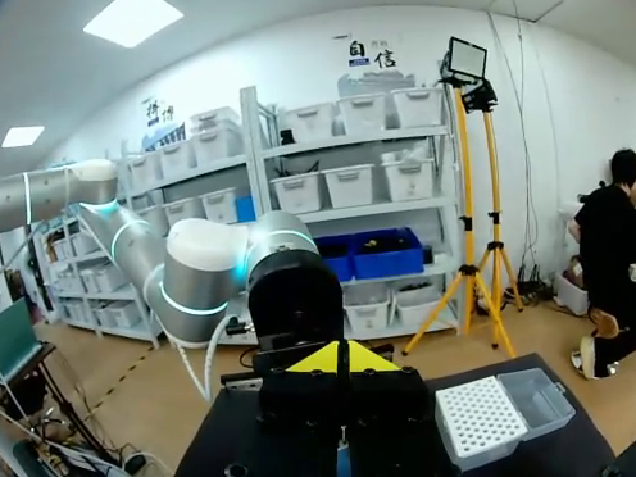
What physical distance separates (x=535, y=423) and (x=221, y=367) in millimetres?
1913

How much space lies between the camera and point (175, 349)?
2008 millimetres

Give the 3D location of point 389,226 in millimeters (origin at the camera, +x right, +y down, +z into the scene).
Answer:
(546, -96, 2040)

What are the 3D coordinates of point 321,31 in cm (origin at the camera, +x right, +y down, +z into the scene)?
(-2.3, -169.1, 174.0)

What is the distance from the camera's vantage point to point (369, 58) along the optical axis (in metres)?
1.744

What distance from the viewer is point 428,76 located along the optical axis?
1.698 metres

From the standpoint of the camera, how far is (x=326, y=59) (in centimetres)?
179.9

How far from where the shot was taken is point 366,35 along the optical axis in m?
1.696

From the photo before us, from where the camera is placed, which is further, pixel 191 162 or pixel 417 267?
pixel 191 162

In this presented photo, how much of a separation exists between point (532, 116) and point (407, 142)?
1.281 metres

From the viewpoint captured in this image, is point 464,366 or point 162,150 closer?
point 464,366

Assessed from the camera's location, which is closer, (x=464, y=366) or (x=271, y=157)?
(x=464, y=366)

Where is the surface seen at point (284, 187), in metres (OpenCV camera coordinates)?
(-0.203, -0.299, 1.579)

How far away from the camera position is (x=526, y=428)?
0.202m

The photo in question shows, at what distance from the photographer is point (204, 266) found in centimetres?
29.3

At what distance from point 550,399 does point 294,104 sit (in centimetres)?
218.9

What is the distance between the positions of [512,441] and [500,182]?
2100 millimetres

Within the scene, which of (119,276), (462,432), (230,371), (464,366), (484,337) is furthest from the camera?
(119,276)

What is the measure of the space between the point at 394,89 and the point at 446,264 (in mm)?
1343

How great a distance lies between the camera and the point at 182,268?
0.287 meters

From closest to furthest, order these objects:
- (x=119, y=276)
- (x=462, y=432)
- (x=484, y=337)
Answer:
(x=462, y=432) < (x=484, y=337) < (x=119, y=276)

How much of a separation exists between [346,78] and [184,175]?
137.6 centimetres

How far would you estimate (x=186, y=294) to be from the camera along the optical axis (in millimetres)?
297
